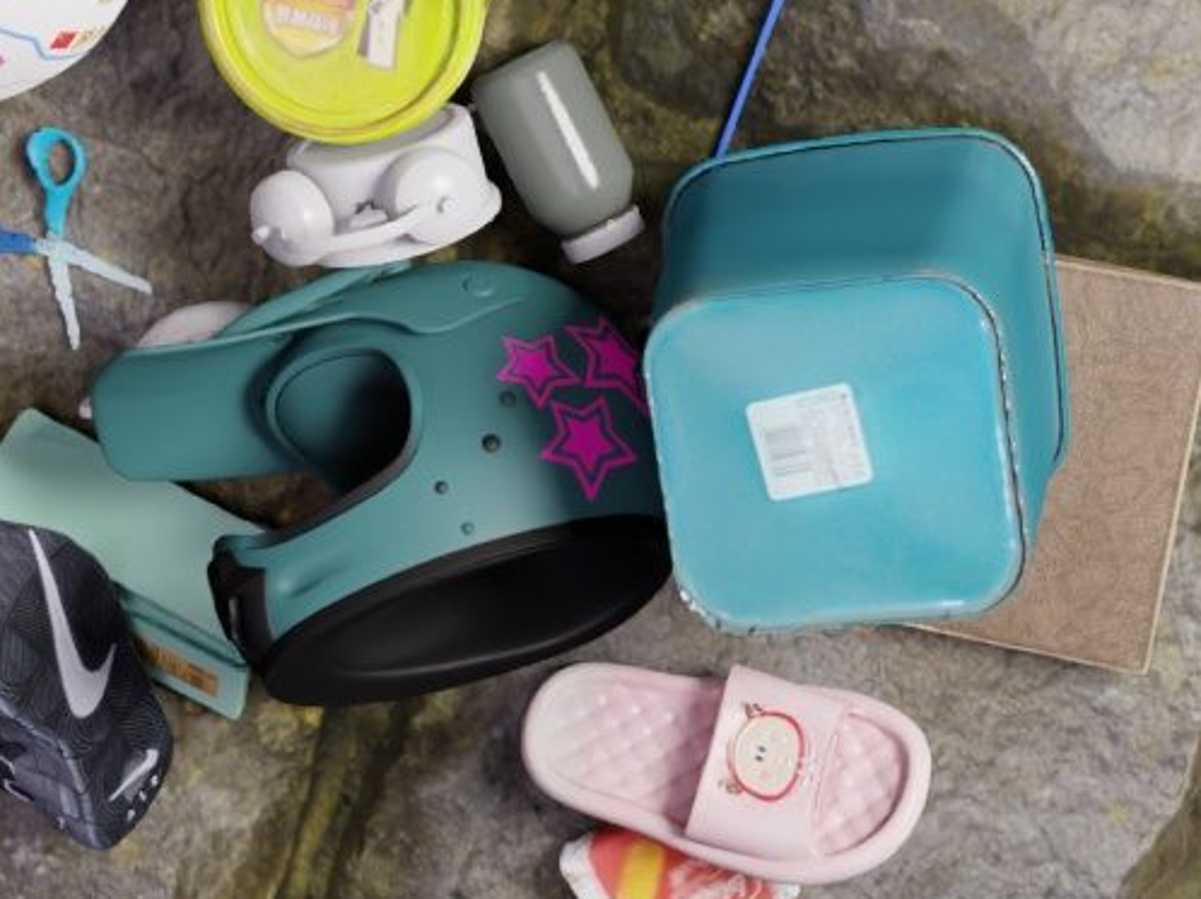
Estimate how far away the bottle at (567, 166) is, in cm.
114.2
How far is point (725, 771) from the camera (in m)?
1.145
